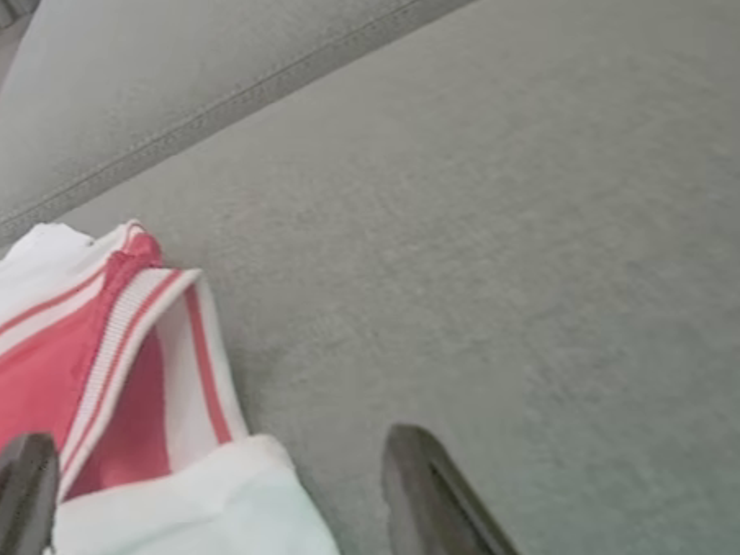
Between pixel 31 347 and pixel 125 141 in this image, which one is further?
pixel 125 141

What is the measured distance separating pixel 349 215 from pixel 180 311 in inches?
2.70

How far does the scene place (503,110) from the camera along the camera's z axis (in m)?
0.281

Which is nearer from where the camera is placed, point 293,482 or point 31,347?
point 293,482

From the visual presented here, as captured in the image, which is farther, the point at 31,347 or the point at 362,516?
the point at 31,347

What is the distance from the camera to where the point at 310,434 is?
18.8 centimetres

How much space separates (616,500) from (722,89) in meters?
0.138

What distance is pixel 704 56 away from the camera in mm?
264

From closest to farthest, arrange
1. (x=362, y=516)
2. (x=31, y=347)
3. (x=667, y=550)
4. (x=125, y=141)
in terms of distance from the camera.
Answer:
(x=667, y=550)
(x=362, y=516)
(x=31, y=347)
(x=125, y=141)

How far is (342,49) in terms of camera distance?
0.556 m

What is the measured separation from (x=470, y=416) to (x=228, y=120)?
16.50 inches

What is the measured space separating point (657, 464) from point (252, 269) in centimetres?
13.6

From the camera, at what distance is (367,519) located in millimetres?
165

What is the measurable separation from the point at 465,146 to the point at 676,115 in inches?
2.28

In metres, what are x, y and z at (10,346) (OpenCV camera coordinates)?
(-0.116, 0.021, 0.247)

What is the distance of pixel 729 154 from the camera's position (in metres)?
0.221

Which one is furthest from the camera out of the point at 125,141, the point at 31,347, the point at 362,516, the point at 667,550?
the point at 125,141

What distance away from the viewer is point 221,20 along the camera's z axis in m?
0.606

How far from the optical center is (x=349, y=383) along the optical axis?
197 mm

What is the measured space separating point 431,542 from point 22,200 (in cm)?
54.6

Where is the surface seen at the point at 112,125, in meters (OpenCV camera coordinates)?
(-0.182, -0.109, 0.570)

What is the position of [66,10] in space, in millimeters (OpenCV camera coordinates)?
(-332, -294, 889)

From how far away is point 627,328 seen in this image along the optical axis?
0.185 m
